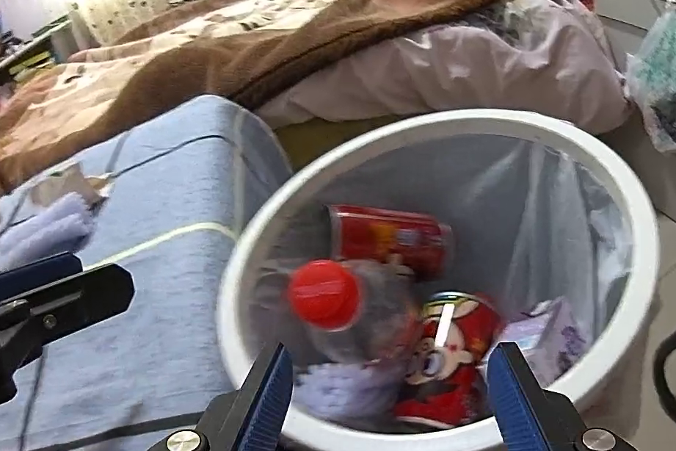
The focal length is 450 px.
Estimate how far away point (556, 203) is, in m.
0.286
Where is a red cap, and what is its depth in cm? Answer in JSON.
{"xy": [325, 293], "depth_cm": 20.1}
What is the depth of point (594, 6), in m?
0.792
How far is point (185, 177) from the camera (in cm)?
36.6
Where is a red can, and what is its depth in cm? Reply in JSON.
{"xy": [390, 236], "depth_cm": 30.1}
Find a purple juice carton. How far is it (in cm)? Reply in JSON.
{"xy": [547, 336], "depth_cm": 23.9}
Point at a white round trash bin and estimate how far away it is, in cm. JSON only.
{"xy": [624, 189], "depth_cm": 21.3}
